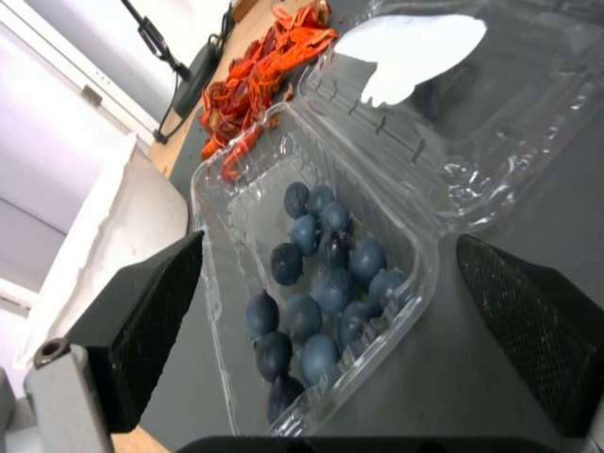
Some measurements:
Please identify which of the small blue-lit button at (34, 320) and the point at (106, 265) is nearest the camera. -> I don't see a small blue-lit button.
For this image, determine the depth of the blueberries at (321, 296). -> approximately 150 mm
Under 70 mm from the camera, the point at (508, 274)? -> no
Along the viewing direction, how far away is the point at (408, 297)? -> approximately 137 mm
